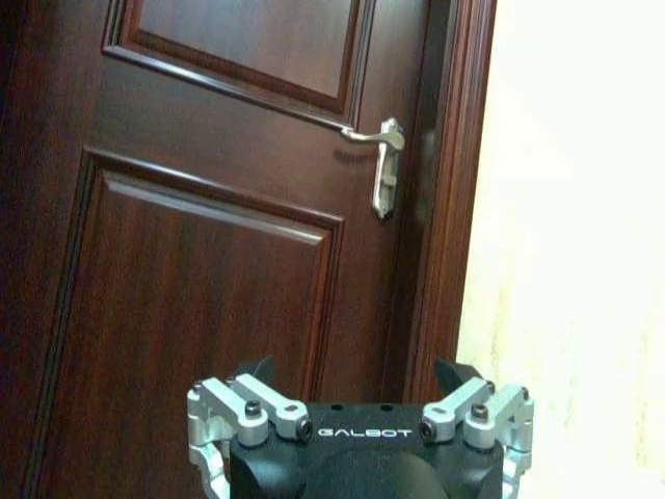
Between the surface at (441, 186) and the surface at (348, 423), the one that lies farther from the camera is the surface at (441, 186).
The distance between the lens and the surface at (560, 299) is 61.6 cm.
The surface at (576, 163) has a depth from the camera of 63.0 cm.
The estimated depth of the surface at (336, 226) from the camera is 63.9 cm.
A string stretched from the surface at (348, 423) to the surface at (576, 163) would measure 68.4 cm.
The estimated distance from the surface at (112, 332) to the surface at (560, 299) is 78.9 cm.
